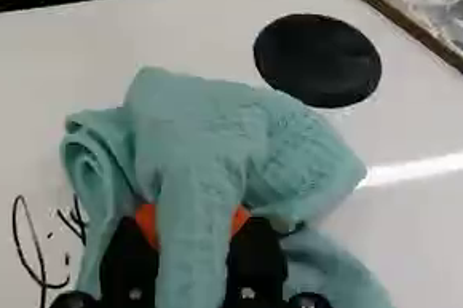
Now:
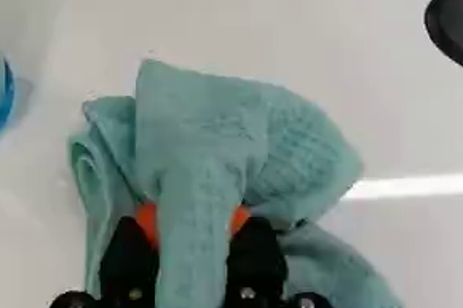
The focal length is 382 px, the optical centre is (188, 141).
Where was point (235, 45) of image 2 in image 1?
[45, 102]
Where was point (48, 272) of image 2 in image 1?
out of view
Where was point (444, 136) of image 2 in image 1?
hidden
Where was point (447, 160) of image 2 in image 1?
hidden
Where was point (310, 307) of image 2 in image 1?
on the gripper
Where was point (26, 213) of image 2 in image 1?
out of view
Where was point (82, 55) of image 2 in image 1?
out of view
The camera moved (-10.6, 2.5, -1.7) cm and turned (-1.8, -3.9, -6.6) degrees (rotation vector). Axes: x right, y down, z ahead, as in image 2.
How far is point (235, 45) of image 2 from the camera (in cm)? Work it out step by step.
Same point in image 1: (45, 102)
Lens distortion: small
With the camera's turn undone = (45, 102) rotated by (1.8, 3.9, 6.6) degrees = (79, 76)
Parallax in x = 79 - 235 = -156 px
Pixels from centre = 79 - 188 = -109 px
Depth = (focal length × move right - pixels from centre × move ahead) / parallax = (382 × (-10.6) - (-109) × (-1.7)) / (-156) = (-4049.2 - 185.3) / (-156) = -4234.5 / (-156) = 27.1 cm
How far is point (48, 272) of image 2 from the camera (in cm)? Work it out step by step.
Same point in image 1: out of view, so can't triangulate
Estimated depth ≈ 19.2 cm
